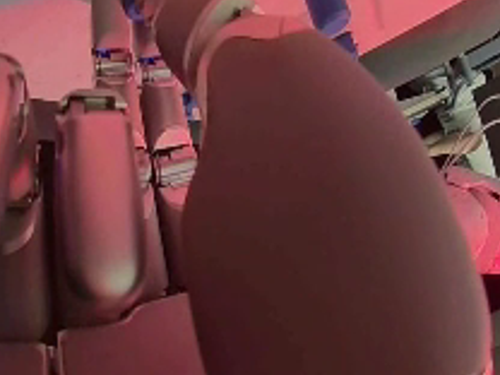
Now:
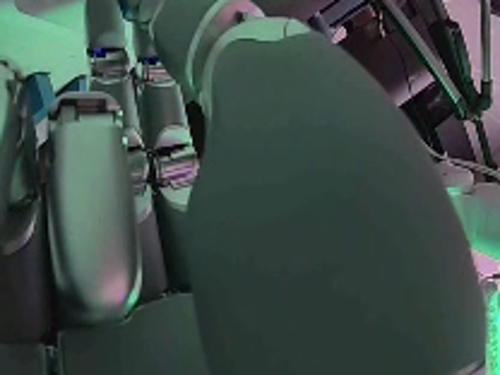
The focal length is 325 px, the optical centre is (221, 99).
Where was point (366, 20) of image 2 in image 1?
out of view
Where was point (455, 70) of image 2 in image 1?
out of view
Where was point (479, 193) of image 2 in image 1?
out of view
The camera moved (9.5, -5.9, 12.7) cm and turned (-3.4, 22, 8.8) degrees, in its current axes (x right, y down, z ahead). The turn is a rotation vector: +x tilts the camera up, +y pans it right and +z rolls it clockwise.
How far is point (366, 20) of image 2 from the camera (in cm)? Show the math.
Match in image 1: out of view, so can't triangulate
Depth ≈ 156.4 cm
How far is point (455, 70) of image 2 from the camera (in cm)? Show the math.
Match in image 1: out of view, so can't triangulate
Depth ≈ 65.3 cm
